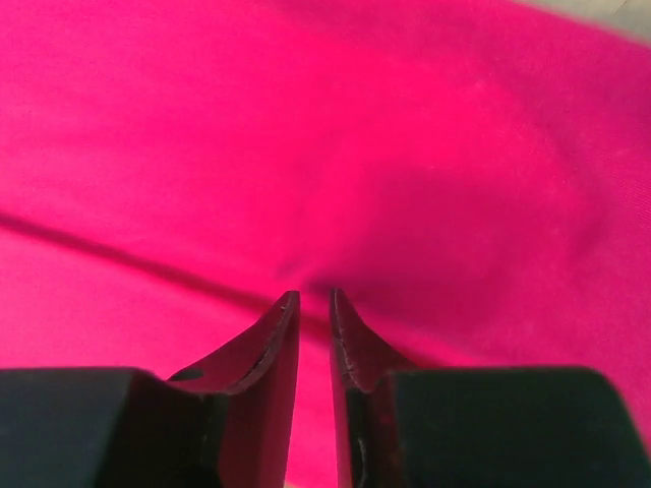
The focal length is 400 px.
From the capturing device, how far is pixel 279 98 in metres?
0.14

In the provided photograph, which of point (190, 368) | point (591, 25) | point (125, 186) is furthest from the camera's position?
point (125, 186)

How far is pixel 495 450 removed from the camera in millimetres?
30

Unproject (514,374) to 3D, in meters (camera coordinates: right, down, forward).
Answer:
(0.016, 0.011, 0.034)

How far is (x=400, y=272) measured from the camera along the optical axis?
14.5 centimetres

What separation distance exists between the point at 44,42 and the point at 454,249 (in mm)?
169

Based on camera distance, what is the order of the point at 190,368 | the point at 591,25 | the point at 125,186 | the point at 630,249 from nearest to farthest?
the point at 190,368 < the point at 591,25 < the point at 630,249 < the point at 125,186

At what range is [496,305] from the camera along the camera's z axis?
0.15 m

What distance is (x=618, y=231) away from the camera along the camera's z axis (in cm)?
13.2

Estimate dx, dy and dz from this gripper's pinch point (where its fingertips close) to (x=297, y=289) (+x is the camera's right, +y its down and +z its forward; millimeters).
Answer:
(-6, -3, 2)

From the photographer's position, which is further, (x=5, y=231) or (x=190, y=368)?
(x=5, y=231)

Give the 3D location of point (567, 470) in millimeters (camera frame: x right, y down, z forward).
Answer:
(17, 16, 29)

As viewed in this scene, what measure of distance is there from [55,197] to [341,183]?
121 millimetres

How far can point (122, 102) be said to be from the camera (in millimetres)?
149

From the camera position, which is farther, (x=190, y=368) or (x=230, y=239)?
(x=230, y=239)

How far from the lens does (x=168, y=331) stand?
0.17m

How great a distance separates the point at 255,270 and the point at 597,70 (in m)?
0.13

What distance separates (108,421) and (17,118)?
0.18 m

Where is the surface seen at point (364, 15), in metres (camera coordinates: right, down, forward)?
(0.011, -0.071, 0.123)

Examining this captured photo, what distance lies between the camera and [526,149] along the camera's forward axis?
12.9 cm

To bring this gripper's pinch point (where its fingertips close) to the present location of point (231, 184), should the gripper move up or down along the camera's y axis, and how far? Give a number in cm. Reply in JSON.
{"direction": "up", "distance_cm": 4.2}

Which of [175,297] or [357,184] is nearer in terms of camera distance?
[357,184]

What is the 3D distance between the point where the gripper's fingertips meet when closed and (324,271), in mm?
11

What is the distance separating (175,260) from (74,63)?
83 mm

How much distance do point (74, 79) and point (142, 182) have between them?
0.153ft

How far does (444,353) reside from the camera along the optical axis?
0.15 m

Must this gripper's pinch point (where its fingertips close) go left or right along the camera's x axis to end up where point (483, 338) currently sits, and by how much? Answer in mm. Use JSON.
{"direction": "right", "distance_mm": 64}
